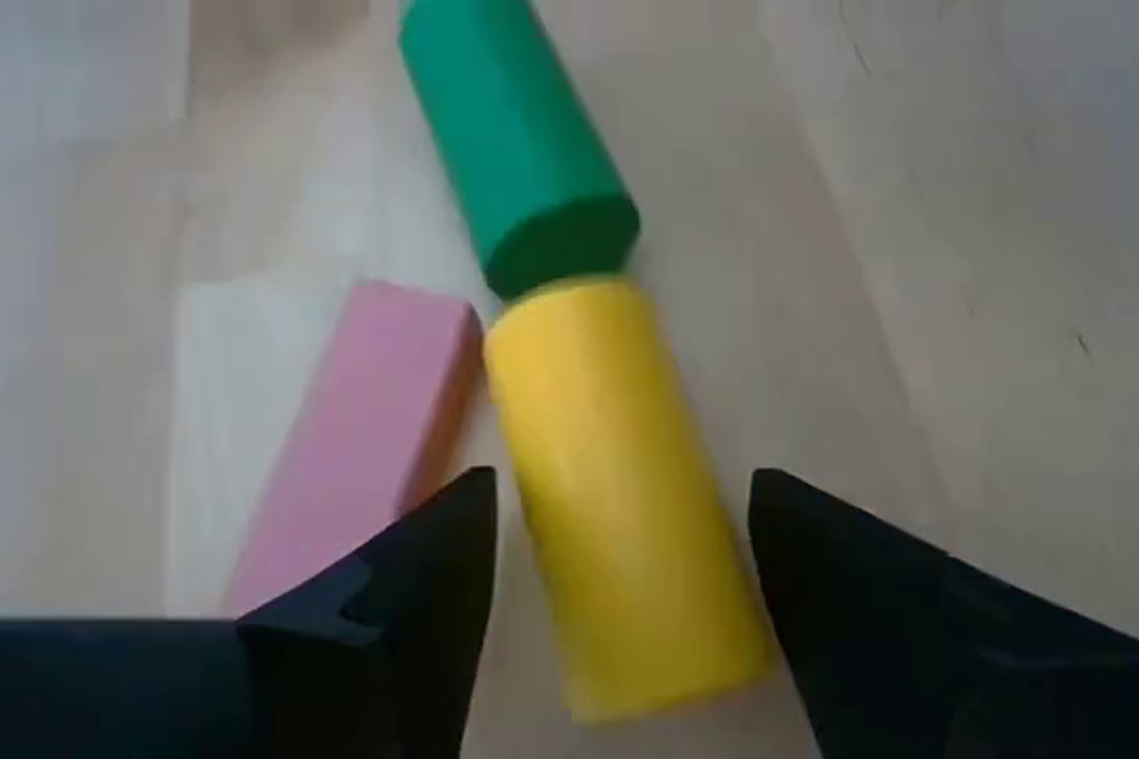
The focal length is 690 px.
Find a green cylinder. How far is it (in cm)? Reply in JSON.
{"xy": [549, 209], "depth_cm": 11.1}
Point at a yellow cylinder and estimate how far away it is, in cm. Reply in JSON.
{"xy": [652, 599], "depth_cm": 8.9}
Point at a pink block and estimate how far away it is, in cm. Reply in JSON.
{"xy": [361, 462], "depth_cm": 11.0}
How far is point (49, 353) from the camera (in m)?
0.139
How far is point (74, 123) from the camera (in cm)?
16.2
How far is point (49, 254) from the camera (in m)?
0.148
